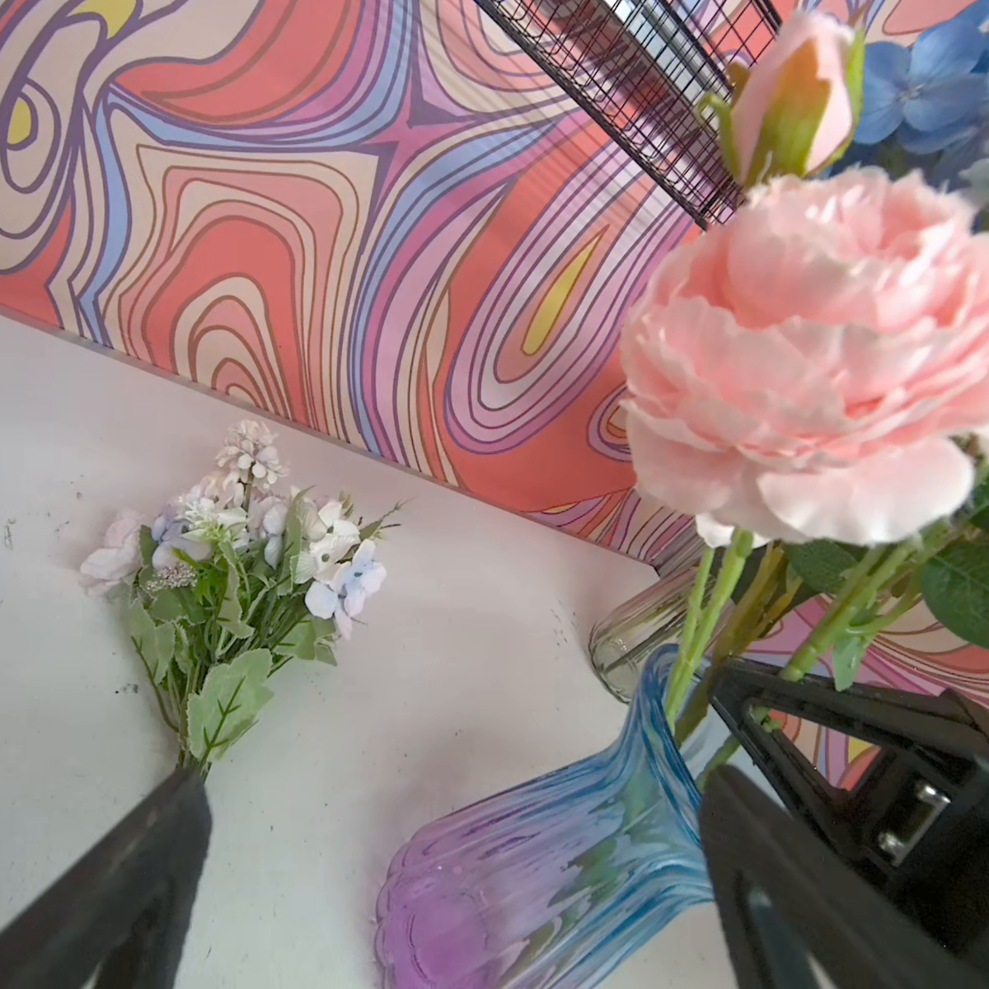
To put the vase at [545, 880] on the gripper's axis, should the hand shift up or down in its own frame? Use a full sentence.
For pointing at the vase at [545, 880], the required vertical shift in the gripper's frame is down.
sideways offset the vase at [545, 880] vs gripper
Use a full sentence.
The left/right displacement of the vase at [545, 880] relative to the tool tip is 43 millimeters right.
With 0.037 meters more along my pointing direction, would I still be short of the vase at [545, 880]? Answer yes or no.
yes
